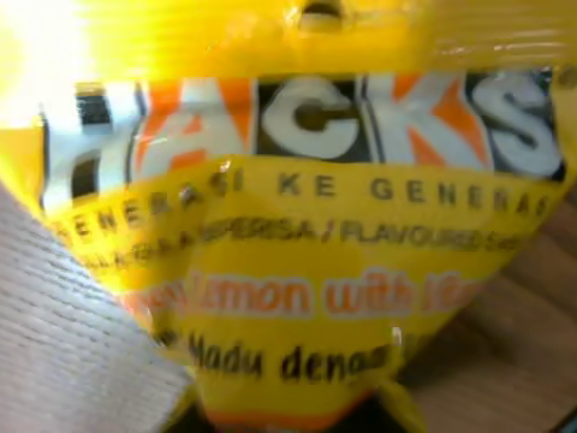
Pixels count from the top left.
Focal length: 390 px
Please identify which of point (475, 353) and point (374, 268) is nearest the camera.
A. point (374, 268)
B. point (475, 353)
A
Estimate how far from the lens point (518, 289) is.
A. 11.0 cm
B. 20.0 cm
A
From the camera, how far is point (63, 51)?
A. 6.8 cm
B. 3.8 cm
A
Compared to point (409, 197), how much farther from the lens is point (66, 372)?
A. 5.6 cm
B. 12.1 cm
A
